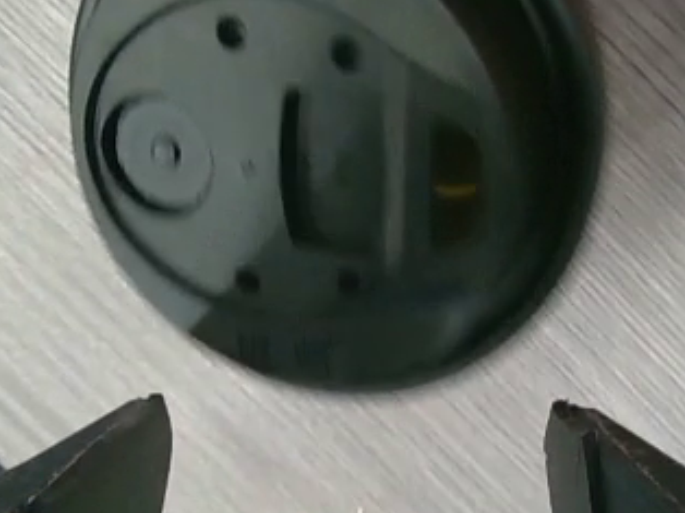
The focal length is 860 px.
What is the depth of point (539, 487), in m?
0.256
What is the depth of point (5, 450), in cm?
32.3
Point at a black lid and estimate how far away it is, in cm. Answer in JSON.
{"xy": [339, 92], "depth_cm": 11.5}
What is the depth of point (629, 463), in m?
0.111
